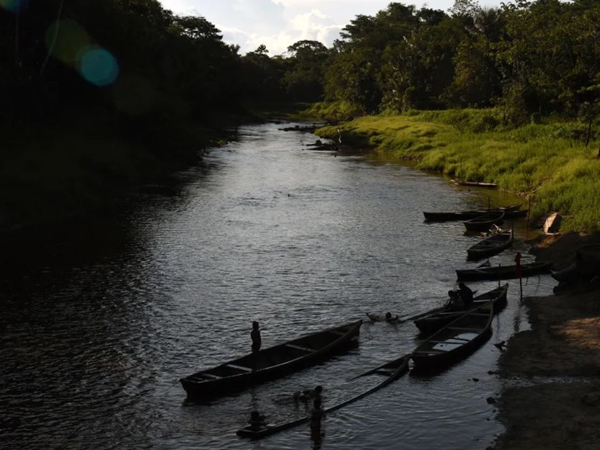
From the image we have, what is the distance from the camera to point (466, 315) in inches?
1201

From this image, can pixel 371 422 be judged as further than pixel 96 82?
No

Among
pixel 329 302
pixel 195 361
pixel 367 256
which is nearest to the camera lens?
pixel 195 361

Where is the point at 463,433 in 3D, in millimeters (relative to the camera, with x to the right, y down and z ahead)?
(4798, 6114, 21539)

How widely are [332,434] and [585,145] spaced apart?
54388 millimetres

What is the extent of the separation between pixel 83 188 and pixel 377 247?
26.3 m

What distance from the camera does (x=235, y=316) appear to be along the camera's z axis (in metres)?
32.4

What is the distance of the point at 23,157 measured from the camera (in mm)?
57049

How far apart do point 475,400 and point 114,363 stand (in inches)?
517

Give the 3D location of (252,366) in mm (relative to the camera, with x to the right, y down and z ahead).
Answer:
(-1664, 4988, 25737)

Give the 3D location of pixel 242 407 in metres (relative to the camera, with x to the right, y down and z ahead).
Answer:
(-1.87, 5.92, 23.78)

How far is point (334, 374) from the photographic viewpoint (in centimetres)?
2657

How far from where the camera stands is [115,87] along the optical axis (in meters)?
77.0

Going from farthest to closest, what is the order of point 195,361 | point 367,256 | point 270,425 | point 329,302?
point 367,256 → point 329,302 → point 195,361 → point 270,425

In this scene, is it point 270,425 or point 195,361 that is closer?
point 270,425

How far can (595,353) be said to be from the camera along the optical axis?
26.0 metres

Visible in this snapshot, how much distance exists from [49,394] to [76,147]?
44.5 m

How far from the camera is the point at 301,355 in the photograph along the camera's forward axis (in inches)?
1081

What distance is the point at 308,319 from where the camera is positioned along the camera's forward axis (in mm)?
32066

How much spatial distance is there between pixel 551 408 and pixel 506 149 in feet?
185

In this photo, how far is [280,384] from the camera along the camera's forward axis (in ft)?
84.1

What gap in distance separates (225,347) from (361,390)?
638 centimetres

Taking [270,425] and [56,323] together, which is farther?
[56,323]
